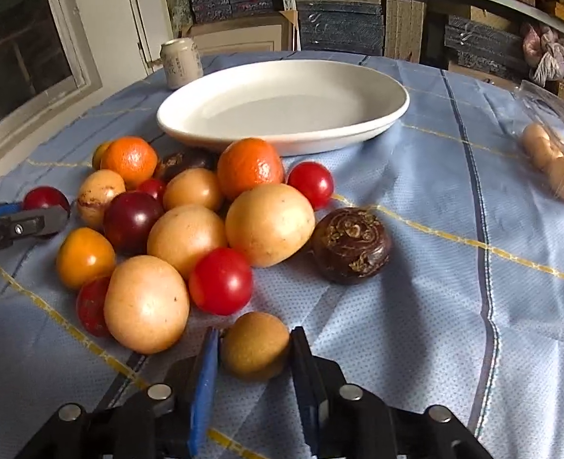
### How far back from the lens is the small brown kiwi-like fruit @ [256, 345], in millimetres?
106 mm

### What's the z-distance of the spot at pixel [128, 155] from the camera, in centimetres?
20.3 cm

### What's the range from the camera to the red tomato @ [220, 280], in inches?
5.1 in

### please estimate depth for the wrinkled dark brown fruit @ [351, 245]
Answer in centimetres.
14.3 cm

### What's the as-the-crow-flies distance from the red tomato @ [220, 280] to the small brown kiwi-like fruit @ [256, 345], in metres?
0.036 m

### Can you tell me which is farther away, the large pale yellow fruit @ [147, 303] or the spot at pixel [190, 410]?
the large pale yellow fruit @ [147, 303]

